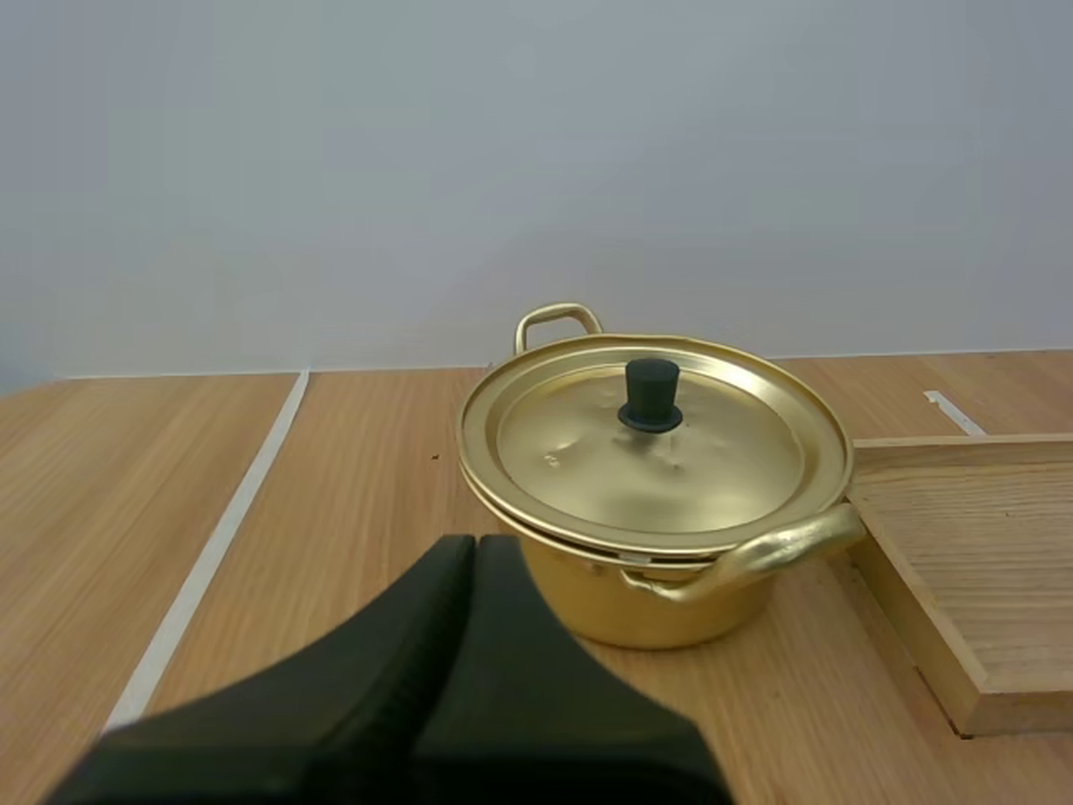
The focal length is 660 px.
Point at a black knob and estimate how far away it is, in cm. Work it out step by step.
Position in the image: (649, 410)
Opposite edges: (650, 358), (650, 431)
Size in the image = 431 - 358 = 73 px
Physical size ~ 3.2 cm
Distance from the camera = focal length * physical size / size in the image = 660 * 3.2 / 73 = 28.9 cm
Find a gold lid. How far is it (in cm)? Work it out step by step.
Position in the image: (755, 457)
Opposite edges: (470, 395), (837, 497)
Size in the image = sqrt((837 - 470)**2 + (497 - 395)**2) = 381 px
Physical size ~ 16.5 cm
Distance from the camera = focal length * physical size / size in the image = 660 * 16.5 / 381 = 28.6 cm
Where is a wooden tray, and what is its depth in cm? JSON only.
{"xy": [966, 557], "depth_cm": 30.8}
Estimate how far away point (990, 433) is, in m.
0.414
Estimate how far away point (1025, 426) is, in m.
0.419
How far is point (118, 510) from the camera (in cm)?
35.8
